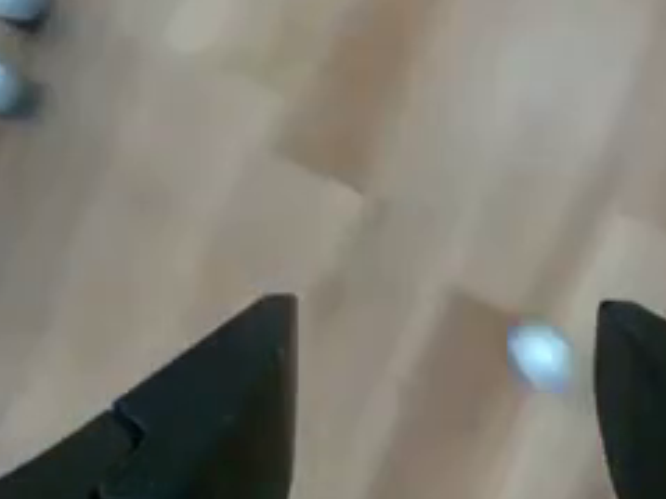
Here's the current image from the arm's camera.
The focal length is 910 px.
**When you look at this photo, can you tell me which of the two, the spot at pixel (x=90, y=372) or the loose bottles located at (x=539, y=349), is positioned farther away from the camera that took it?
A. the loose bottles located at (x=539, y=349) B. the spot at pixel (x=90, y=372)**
B

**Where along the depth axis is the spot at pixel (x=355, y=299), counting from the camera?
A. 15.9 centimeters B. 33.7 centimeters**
B

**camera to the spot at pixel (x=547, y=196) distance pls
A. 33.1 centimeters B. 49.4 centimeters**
A

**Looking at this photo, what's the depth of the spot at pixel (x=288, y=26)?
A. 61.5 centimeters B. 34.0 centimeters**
B

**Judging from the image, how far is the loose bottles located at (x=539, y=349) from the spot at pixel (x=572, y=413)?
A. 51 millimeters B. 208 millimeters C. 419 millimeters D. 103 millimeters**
A

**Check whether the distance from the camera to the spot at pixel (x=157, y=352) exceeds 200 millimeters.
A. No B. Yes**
B

